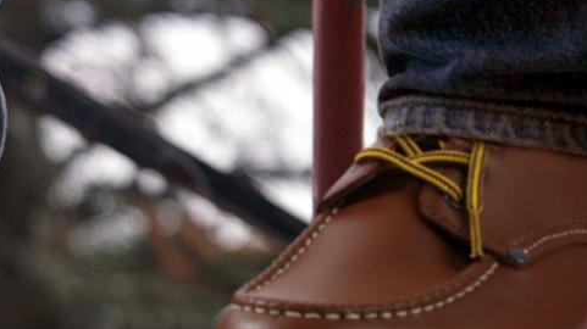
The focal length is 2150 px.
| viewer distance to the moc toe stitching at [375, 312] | 110.6cm |
